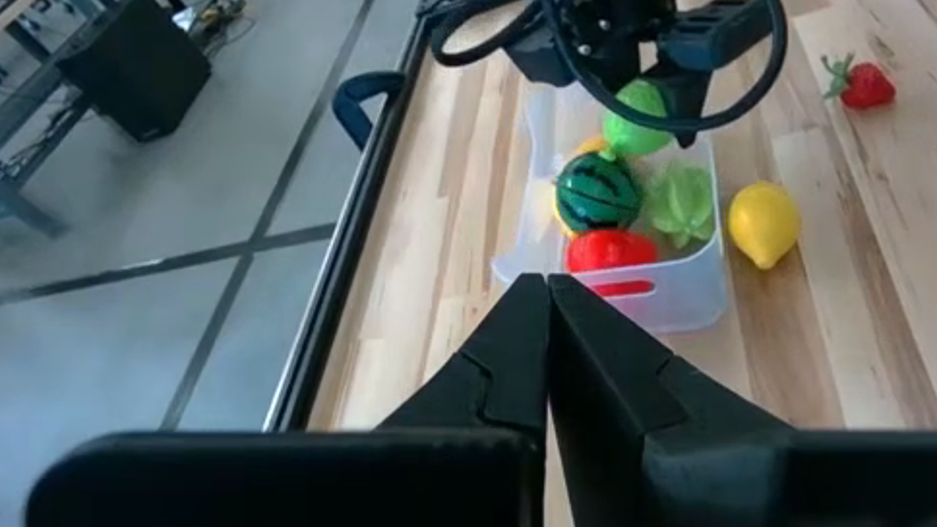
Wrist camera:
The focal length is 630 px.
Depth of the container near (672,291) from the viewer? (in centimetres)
Estimated at 36.6 centimetres.
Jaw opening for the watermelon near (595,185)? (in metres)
Maybe 0.055 metres.
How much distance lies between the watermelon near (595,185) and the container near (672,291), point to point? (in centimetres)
It's about 8.9 centimetres.
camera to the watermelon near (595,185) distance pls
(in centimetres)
41.5 centimetres, roughly.
